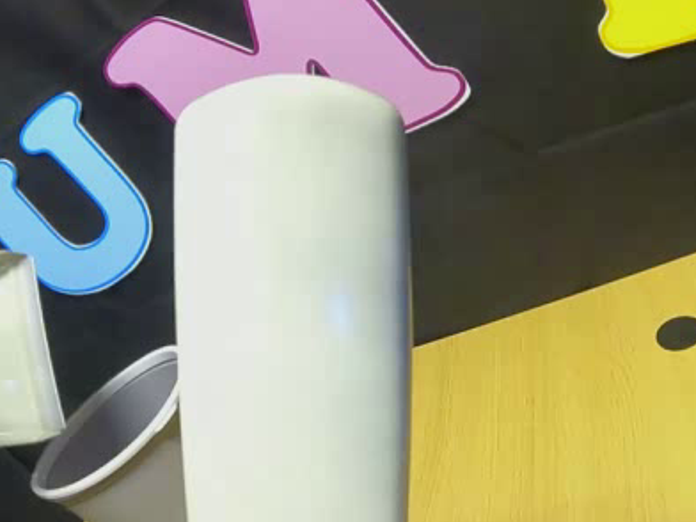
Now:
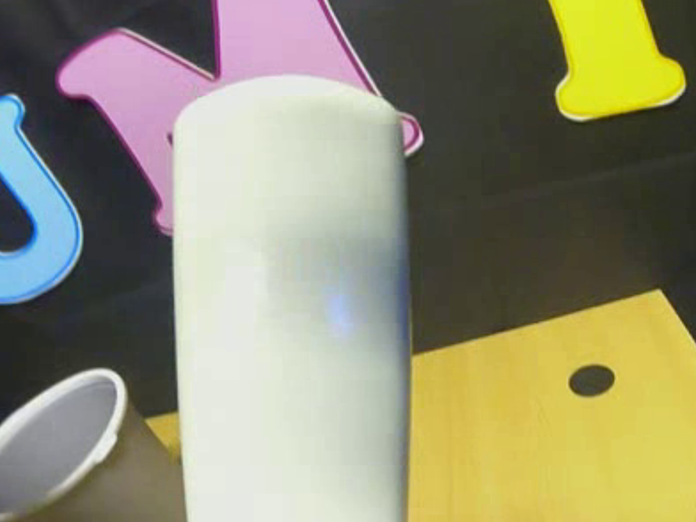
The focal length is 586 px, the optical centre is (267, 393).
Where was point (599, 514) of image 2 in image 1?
[690, 477]
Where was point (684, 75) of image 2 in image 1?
out of view
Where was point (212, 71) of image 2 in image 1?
[250, 46]
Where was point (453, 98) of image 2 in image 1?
[496, 46]
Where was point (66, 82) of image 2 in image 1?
[114, 73]
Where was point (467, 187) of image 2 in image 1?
[527, 136]
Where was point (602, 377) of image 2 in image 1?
[691, 329]
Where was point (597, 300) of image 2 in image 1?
[682, 250]
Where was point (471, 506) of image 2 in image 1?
[555, 474]
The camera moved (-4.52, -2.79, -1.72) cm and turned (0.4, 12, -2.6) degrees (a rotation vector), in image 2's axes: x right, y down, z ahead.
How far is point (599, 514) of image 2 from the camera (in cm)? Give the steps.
In image 1: (690, 477)
Lens distortion: too large to triangulate
Depth ≈ 42.4 cm
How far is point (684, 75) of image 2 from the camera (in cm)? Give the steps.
In image 1: out of view, so can't triangulate
Depth ≈ 39.9 cm
